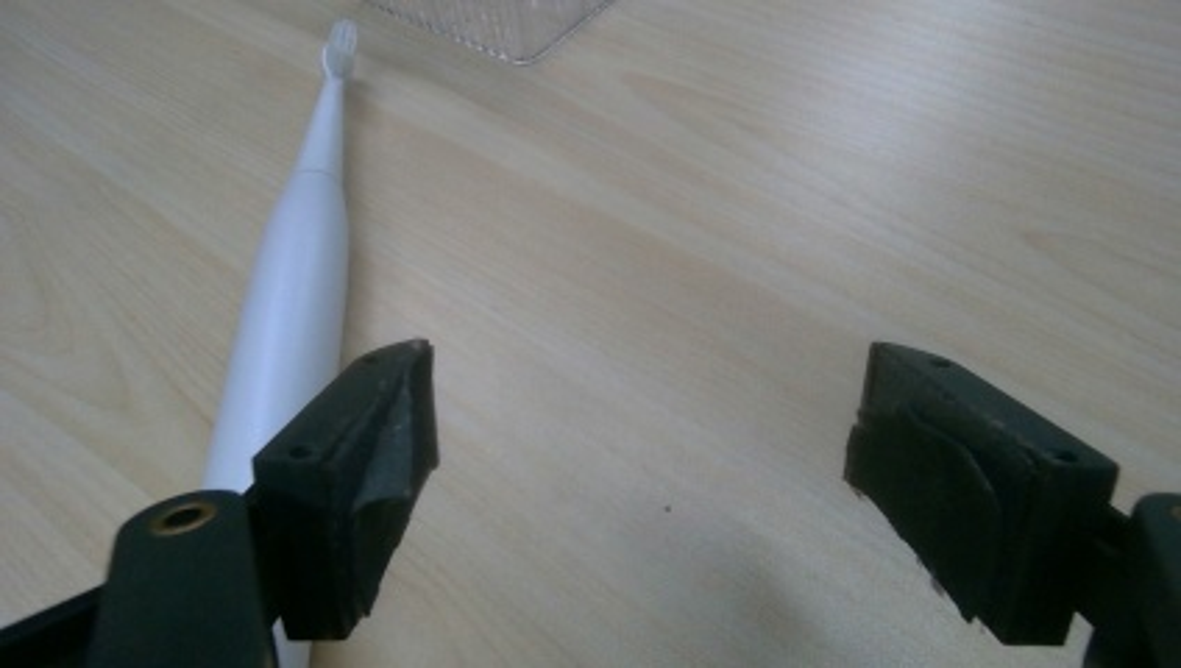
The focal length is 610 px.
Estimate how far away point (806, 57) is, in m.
0.24
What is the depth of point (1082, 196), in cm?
19.4
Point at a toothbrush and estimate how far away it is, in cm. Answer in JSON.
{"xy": [285, 357], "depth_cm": 14.9}
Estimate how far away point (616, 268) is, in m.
0.18
